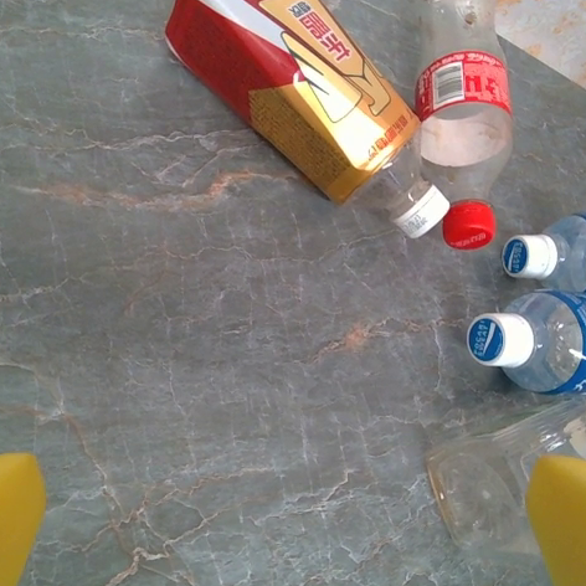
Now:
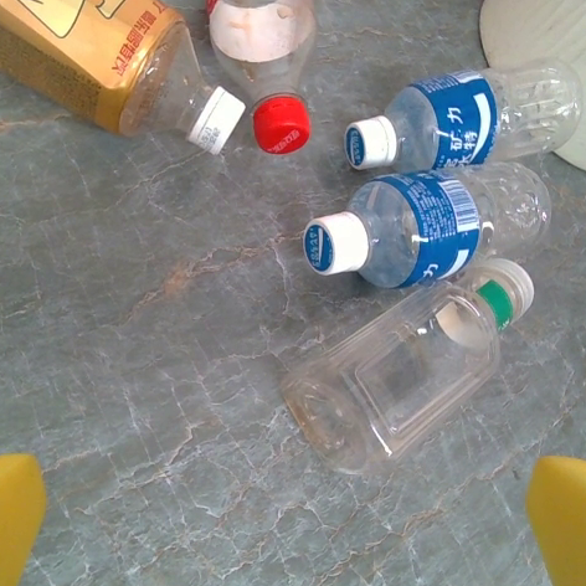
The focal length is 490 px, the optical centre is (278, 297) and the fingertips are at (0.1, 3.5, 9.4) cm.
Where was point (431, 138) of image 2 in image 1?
out of view
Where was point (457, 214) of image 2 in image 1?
out of view
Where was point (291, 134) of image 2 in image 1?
[478, 235]
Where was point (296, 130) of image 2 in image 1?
[484, 233]
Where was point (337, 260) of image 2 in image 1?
[503, 354]
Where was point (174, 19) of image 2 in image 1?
[418, 125]
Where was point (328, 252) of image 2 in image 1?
[497, 346]
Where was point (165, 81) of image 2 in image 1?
[398, 171]
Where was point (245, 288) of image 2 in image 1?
[407, 358]
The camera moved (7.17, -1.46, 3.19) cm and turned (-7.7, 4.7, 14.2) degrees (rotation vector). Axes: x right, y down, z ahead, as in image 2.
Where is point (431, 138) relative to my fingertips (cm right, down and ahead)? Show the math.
Same point in image 1: out of view, so can't triangulate
Depth by eye ~ 29.9 cm
Right of the camera = (x - centre x) * depth / focal length = (431 - 278) * 29.9 / 490 = 9.3 cm
Down from the camera = (y - centre y) * depth / focal length = (138 - 297) * 29.9 / 490 = -9.7 cm
Offset = (right, down, depth) - fingertips = (9.3, -9.7, 29.9) - (0.1, 3.5, 9.4) = (9.2, -13.2, 20.5) cm
Is that point where the fingertips would close? no
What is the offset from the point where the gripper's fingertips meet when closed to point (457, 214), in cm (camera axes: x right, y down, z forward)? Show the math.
Same point in image 1: out of view, so can't triangulate
Depth by eye ~ 25.6 cm
Right of the camera = (x - centre x) * depth / focal length = (457 - 278) * 25.6 / 490 = 9.4 cm
Down from the camera = (y - centre y) * depth / focal length = (214 - 297) * 25.6 / 490 = -4.3 cm
Offset = (right, down, depth) - fingertips = (9.4, -4.3, 25.6) - (0.1, 3.5, 9.4) = (9.3, -7.8, 16.2) cm
Is that point where the fingertips would close? no
